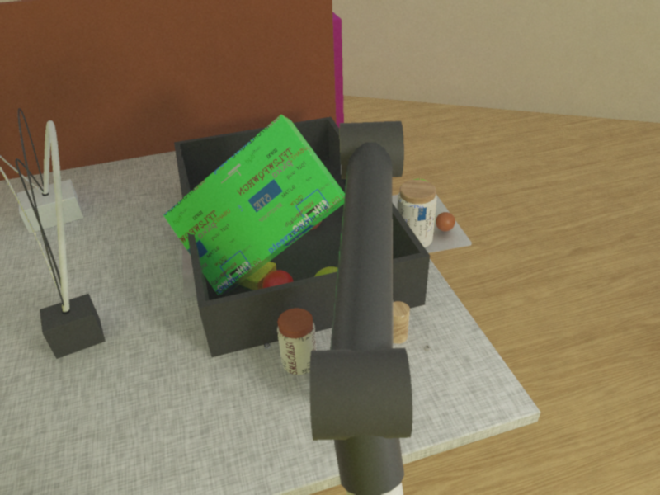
Operator: In this picture, how far from the camera is the cylinder at column 400, row 322, in centimetres? Reply in plain English.
Robot: The range from the camera to the cylinder at column 400, row 322 is 89.3 cm.
Operator: From the camera's point of view, which is nearer: the box at column 256, row 205 or the point at column 398, row 146? Reply in plain English.
Robot: Measured from the camera, the closer of the box at column 256, row 205 and the point at column 398, row 146 is the point at column 398, row 146.
Operator: Determine whether the jar at column 418, row 208 is positioned farther from the camera than the point at column 298, row 82. (Y/N)
Robot: N
